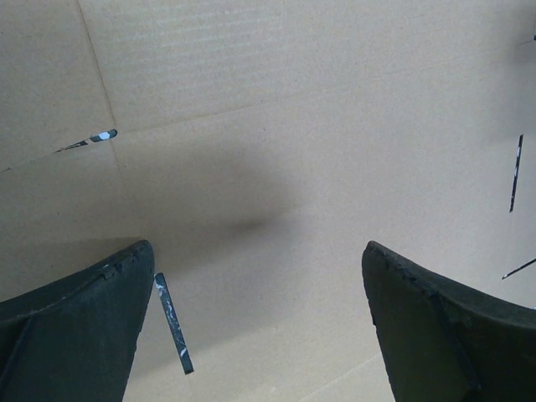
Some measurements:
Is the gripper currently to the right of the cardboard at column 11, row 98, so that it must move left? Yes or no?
Yes
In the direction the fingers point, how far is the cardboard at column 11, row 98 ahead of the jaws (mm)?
Still 16 mm.
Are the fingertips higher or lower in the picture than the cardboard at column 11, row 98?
The fingertips are lower in the picture.
